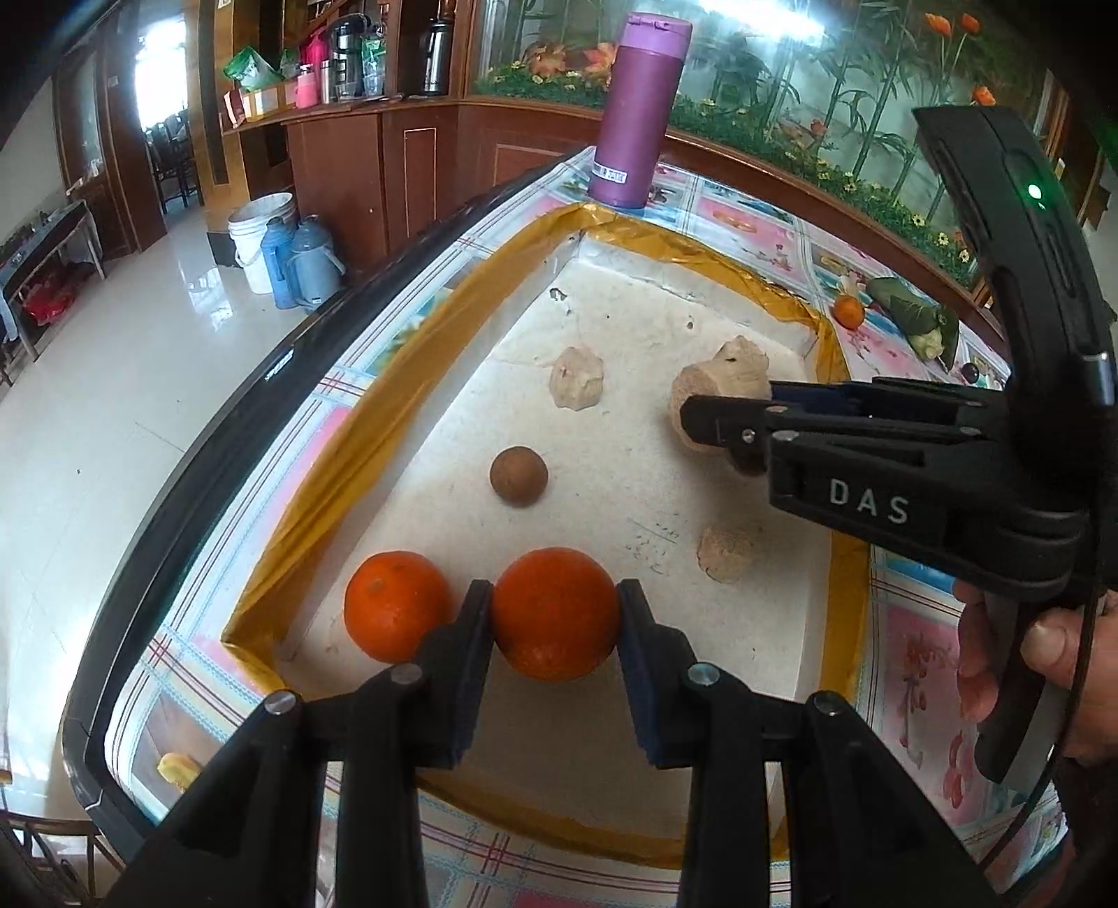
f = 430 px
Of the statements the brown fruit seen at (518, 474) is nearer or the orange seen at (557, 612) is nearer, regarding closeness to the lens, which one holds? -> The orange is nearer
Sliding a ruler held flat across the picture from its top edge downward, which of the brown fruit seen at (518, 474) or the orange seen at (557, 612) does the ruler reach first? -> The brown fruit
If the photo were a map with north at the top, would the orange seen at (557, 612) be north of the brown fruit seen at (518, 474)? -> No
